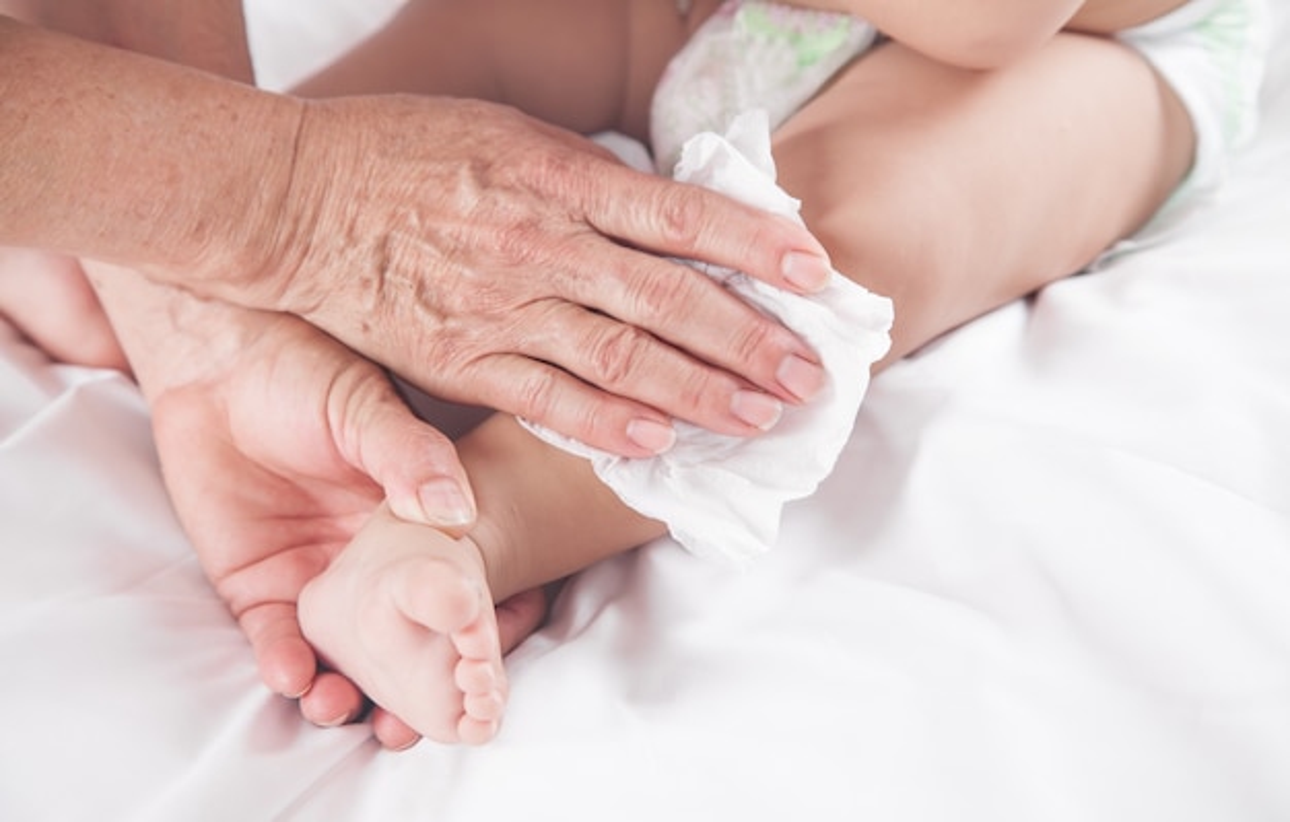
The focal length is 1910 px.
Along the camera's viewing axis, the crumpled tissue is six hundred twenty-three millimetres out.
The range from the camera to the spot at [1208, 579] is five hundred eighty-nine millimetres.
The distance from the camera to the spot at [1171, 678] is five hundred sixty-nine millimetres.
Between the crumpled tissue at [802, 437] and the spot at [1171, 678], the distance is one hundred thirty-eight millimetres.
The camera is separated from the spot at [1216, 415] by six hundred thirty-nine millimetres.
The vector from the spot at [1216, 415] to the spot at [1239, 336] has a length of forty-eight millimetres.
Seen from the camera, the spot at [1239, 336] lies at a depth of six hundred seventy-three millimetres.
